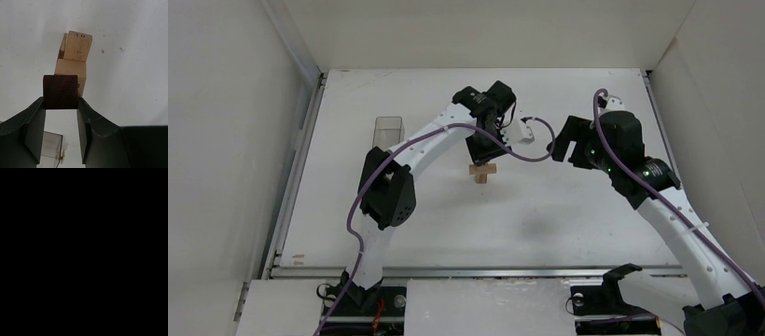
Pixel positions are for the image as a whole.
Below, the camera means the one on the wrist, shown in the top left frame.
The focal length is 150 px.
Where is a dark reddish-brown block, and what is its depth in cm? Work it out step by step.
Position in the image: (60, 91)
Opposite edges: (43, 92), (77, 92)
Apparent size = 77 - 43 = 34 px
Physical size: about 2.9 cm
Distance from the camera = focal length * physical size / apparent size = 150 * 2.9 / 34 = 12.8 cm
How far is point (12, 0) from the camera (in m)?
0.194
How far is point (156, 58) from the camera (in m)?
0.224
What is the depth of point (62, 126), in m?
0.349
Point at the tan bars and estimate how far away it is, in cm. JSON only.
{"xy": [73, 57], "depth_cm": 15.5}
